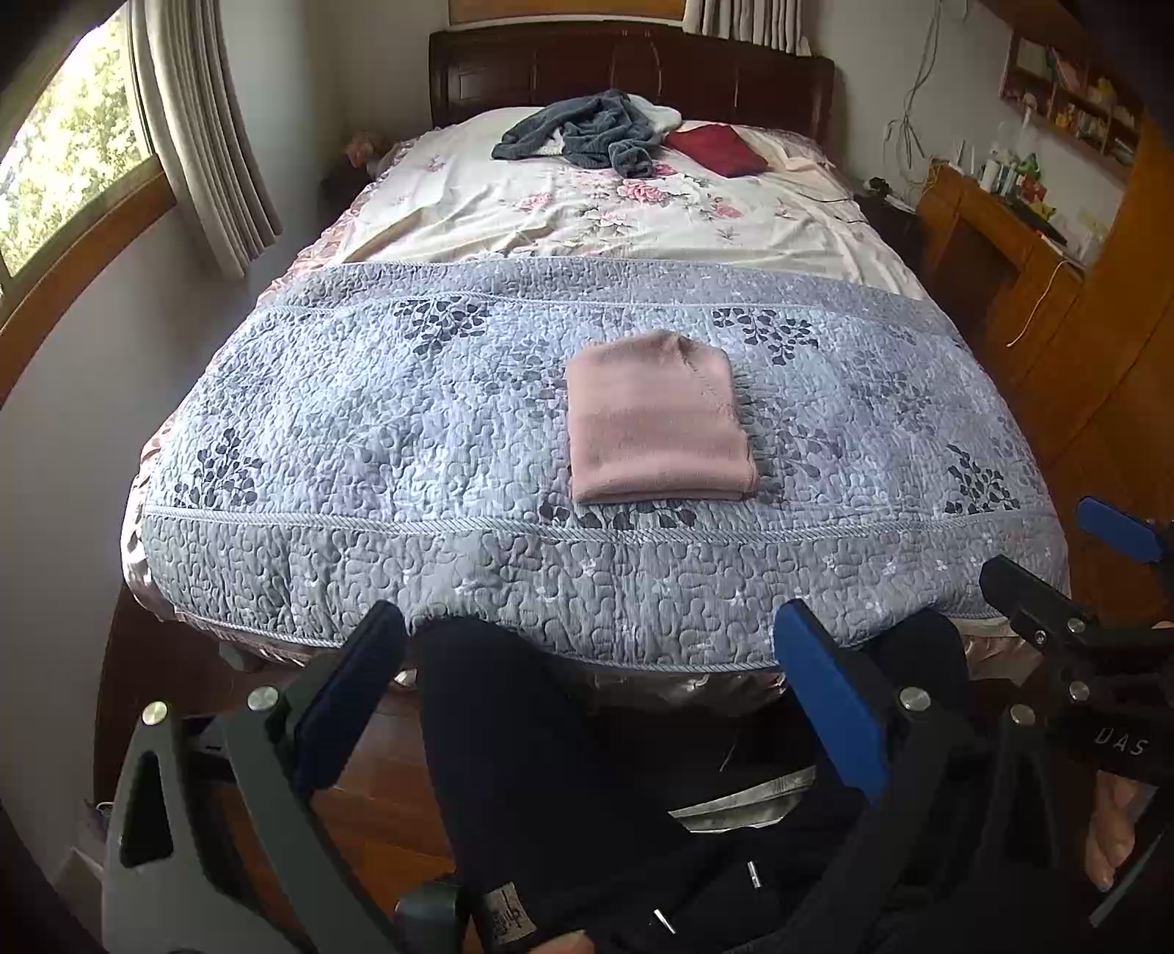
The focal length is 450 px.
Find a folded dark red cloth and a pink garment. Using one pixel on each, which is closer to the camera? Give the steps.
Folded dark red cloth: pixel (716, 151), depth ~ 122.9 cm
Pink garment: pixel (657, 423), depth ~ 55.3 cm
Compare the depths: 55.3 < 122.9
Closer: pink garment
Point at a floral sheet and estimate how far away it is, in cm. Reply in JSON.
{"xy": [588, 221], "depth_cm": 99.3}
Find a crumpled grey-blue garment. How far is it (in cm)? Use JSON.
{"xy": [588, 136], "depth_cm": 116.4}
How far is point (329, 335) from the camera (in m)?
0.708
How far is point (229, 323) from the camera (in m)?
1.160
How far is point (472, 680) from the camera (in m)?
0.381
